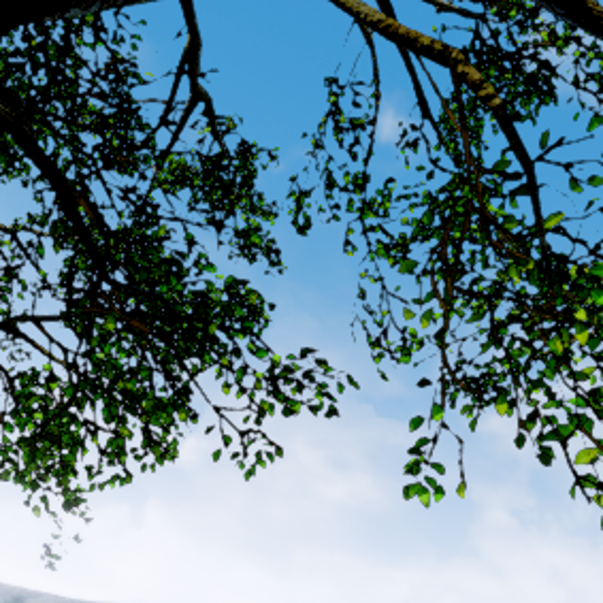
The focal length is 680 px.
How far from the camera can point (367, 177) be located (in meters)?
16.5

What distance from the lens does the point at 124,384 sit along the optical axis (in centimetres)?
1173

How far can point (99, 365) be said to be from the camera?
33.5ft

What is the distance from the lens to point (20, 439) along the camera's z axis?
9.89 m

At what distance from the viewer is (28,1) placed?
690 centimetres

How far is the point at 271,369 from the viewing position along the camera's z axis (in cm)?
1119

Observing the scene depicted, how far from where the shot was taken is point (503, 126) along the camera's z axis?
6278 mm

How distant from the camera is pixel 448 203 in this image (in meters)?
17.6

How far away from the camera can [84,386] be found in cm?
1055
